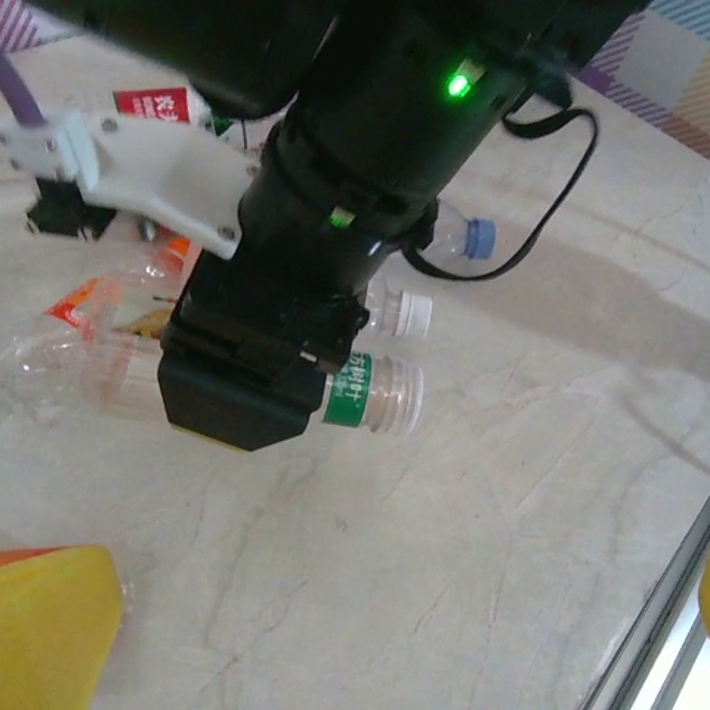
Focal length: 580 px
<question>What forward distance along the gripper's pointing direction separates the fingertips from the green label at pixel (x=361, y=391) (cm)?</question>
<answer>19.7</answer>
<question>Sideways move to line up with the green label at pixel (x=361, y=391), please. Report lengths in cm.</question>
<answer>left: 2.3</answer>
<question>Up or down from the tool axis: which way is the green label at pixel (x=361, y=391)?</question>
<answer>down</answer>
